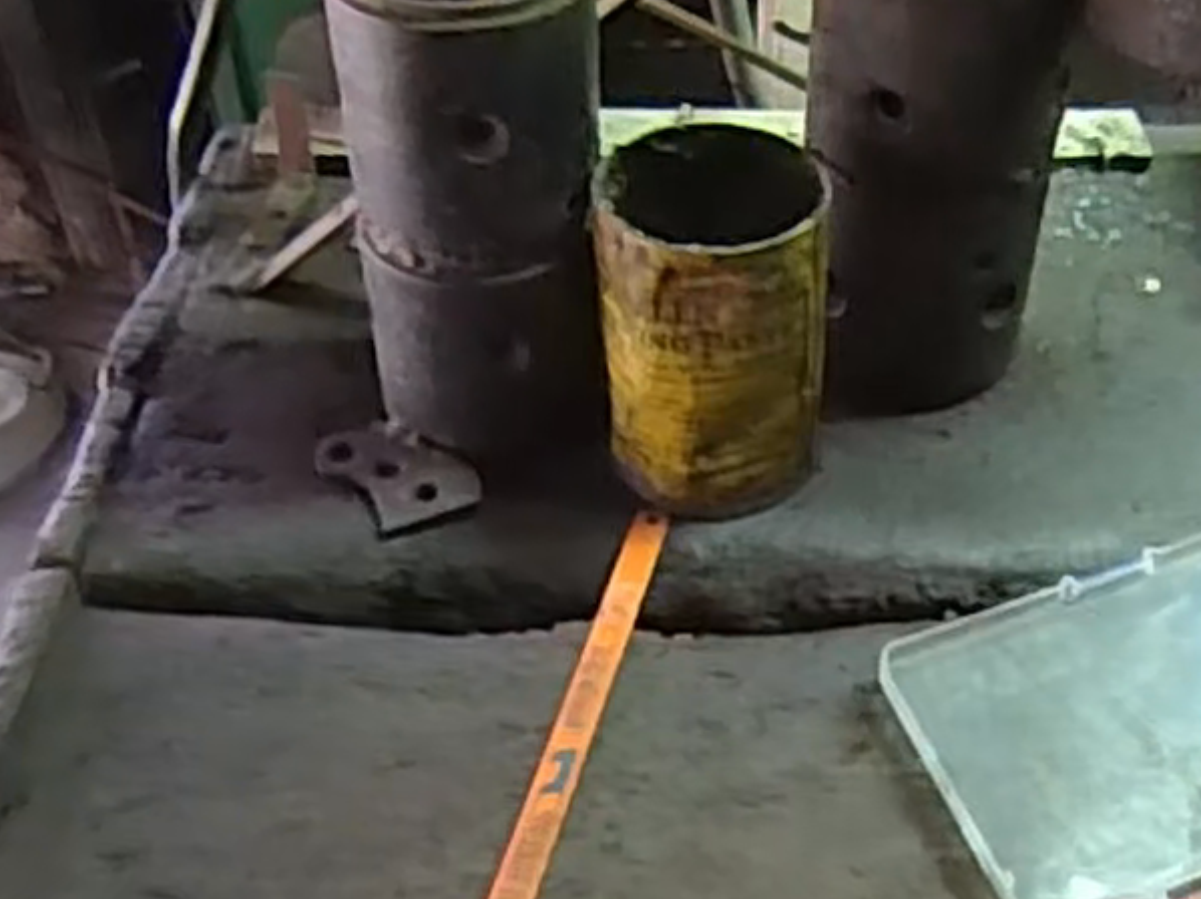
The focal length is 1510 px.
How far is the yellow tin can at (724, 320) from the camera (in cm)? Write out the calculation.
Endpoints: (704, 120), (704, 519)
Physical size ≈ 13.5 cm
Size in pixels = 519 - 120 = 399 px
Depth = focal length × physical size / size in pixels = 1510 × 13.5 / 399 = 51.1 cm
